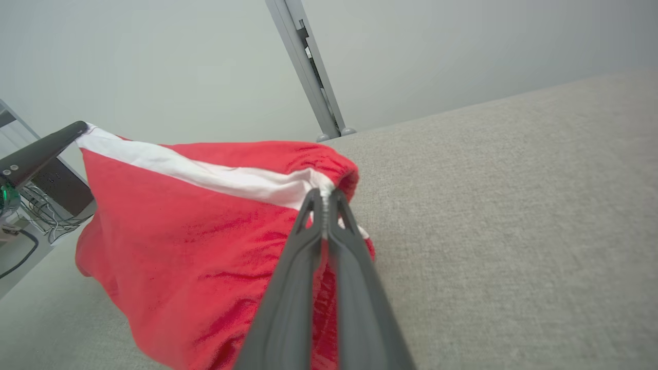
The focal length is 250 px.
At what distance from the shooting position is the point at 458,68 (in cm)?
51.7

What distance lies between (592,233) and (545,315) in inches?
2.35

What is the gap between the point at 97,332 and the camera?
20.9 cm

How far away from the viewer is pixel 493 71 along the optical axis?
0.51m

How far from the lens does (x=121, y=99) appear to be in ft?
2.26

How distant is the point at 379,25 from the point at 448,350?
55.2cm

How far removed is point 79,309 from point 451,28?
2.263ft

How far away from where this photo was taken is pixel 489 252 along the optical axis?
5.80 inches

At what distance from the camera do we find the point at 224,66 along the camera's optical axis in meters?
0.60

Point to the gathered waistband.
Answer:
[205, 232]

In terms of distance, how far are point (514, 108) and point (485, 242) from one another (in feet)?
0.61

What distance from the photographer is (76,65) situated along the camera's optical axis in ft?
2.11

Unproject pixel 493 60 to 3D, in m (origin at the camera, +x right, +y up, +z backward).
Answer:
(0.328, 0.244, -0.494)

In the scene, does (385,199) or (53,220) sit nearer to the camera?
(385,199)

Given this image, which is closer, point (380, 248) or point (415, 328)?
point (415, 328)

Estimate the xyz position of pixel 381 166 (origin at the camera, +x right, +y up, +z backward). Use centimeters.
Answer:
(5.3, 1.7, -25.5)

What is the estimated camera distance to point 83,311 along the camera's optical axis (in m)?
0.24

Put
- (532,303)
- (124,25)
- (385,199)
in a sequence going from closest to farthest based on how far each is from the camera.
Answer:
(532,303) < (385,199) < (124,25)
